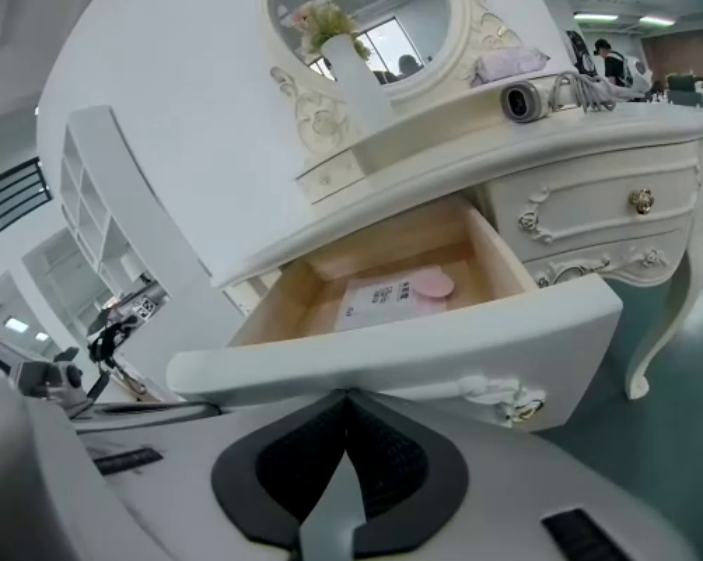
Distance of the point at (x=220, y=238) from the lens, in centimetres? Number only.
85.8
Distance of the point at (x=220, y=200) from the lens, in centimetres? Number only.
74.3
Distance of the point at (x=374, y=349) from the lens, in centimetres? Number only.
10.4
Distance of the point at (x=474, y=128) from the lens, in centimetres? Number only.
40.3
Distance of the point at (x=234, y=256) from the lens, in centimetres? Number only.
90.0
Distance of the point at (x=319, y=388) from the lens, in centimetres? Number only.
11.0
